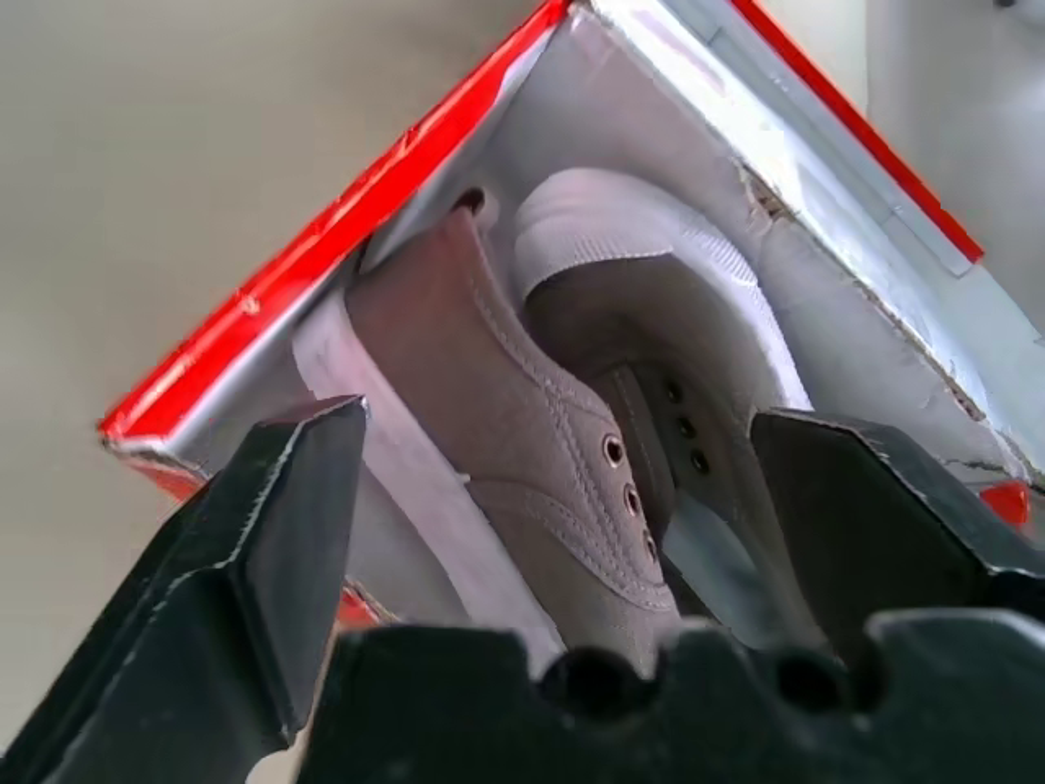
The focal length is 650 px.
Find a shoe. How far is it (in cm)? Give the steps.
Location: (534, 441)
Opposite edges: (472, 494), (604, 404)
Apparent size = √((604 - 472)² + (494 - 404)²) = 160 px
Real size ≈ 3.2 cm
Distance from the camera = focal length · real size / apparent size = 650 · 3.2 / 160 = 13.0 cm
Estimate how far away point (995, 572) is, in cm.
5.9
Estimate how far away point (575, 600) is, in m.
0.122
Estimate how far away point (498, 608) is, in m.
0.124
